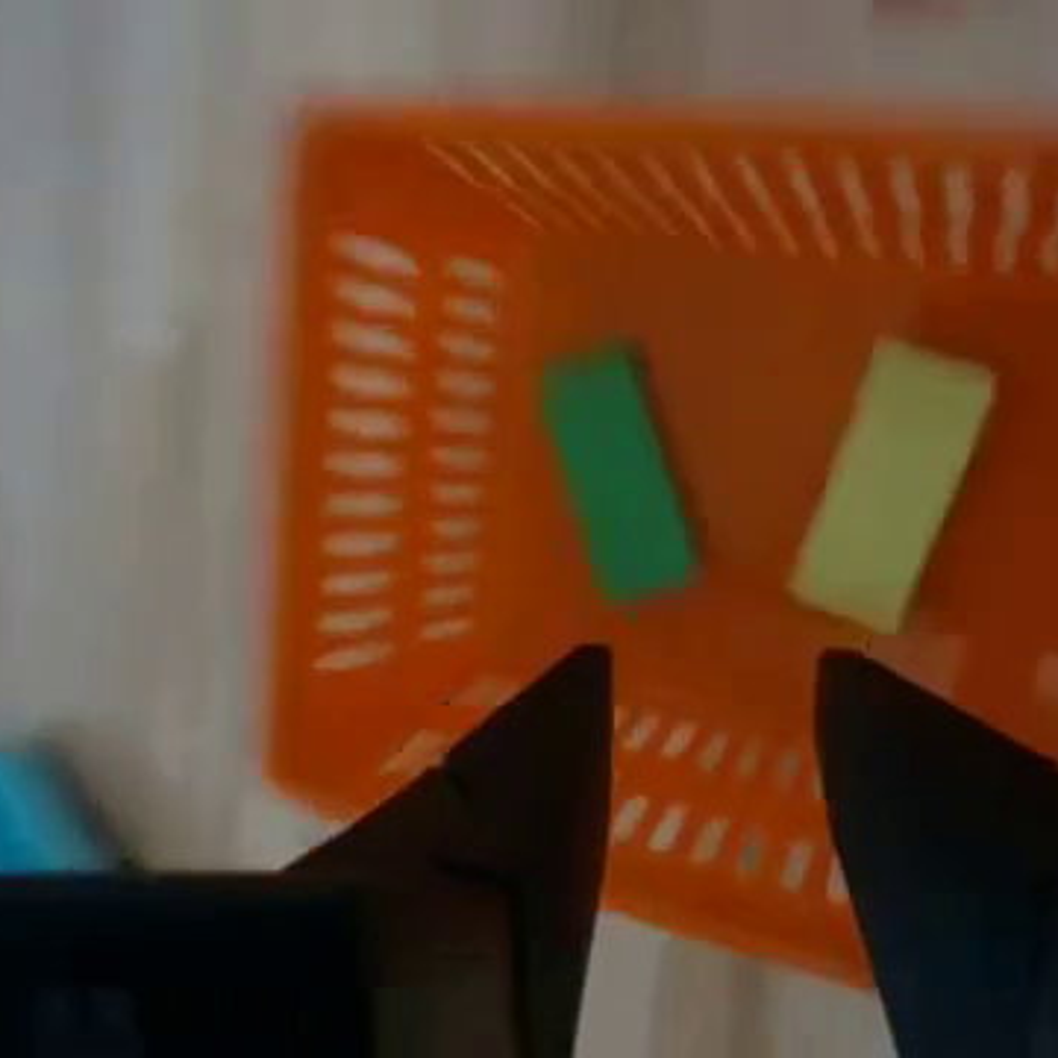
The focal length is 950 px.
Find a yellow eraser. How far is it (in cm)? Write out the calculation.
Pixel: (894, 477)
Edges: (843, 617), (941, 353)
Span in pixels = √((941 − 843)² + (617 − 353)²) = 282 px
True span ≈ 4.9 cm
Distance from the camera = focal length × true span / span in pixels = 950 × 4.9 / 282 = 16.5 cm
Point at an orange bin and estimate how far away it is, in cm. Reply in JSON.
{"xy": [407, 442], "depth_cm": 17.3}
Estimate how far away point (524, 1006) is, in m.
0.062
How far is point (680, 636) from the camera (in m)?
0.187
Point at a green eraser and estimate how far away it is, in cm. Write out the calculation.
Pixel: (615, 474)
Edges: (583, 354), (652, 594)
Span in pixels = √((652 − 583)² + (594 − 354)²) = 250 px
True span ≈ 4.7 cm
Distance from the camera = focal length × true span / span in pixels = 950 × 4.7 / 250 = 17.9 cm
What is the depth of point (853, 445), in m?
0.167
